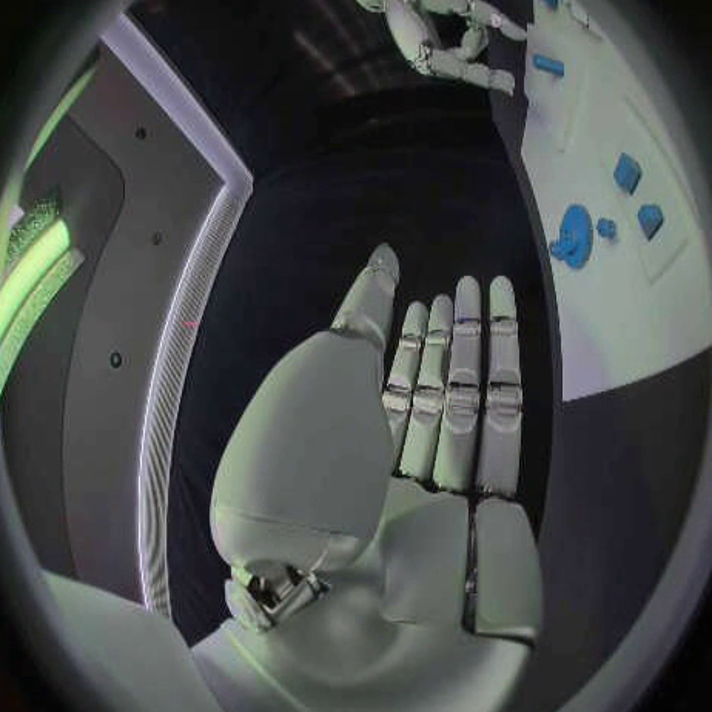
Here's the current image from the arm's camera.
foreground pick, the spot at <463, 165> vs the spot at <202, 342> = The spot at <463, 165>
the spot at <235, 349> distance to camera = 95.4 cm
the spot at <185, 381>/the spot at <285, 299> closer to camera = The spot at <285, 299>
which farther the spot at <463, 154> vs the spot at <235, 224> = The spot at <235, 224>
